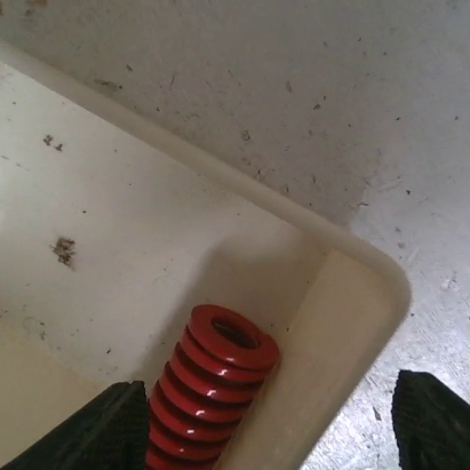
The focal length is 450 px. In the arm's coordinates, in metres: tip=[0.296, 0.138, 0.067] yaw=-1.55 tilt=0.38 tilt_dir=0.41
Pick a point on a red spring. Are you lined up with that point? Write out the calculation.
Red spring: pixel (217, 369)
Going straight down, the gripper lands at: (285, 334)
Offset right in the picture ≈ -0.017 m
Offset up in the picture ≈ -0.006 m
Picture right, in the arm's axes = (cos(yaw), sin(yaw)) = (cos(-1.55), sin(-1.55)) = (0.021, -1.000)
Picture up, in the arm's axes = (-sin(yaw), cos(yaw)) = (1.000, 0.021)
Move = offset right × picture right + offset up × picture up = -0.017 × (0.021, -1.000) + (-0.006) × (1.000, 0.021) = (-0.006, 0.017) m
New position = tip + move = (0.296, 0.138) + (-0.006, 0.017) = (0.290, 0.155) m
Length of the move = √((-0.006)² + 0.017²) = 0.018 m
Lined up (within 0.02 m)? 0.018 < 0.02, so yes
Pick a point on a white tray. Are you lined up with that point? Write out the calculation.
White tray: pixel (12, 341)
Going straight down, the gripper lands at: (285, 334)
Offset right in the picture ≈ -0.100 m
Offset up in the picture ≈ -0.009 m
Picture right, in the arm's axes = (cos(yaw), sin(yaw)) = (cos(-1.55), sin(-1.55)) = (0.021, -1.000)
Picture up, in the arm's axes = (-sin(yaw), cos(yaw)) = (1.000, 0.021)
Move = offset right × picture right + offset up × picture up = -0.100 × (0.021, -1.000) + (-0.009) × (1.000, 0.021) = (-0.011, 0.100) m
New position = tip + move = (0.296, 0.138) + (-0.011, 0.100) = (0.285, 0.238) m
Length of the move = √((-0.011)² + 0.100²) = 0.101 m
Lined up (within 0.02 m)? 0.101 ≥ 0.02, so no
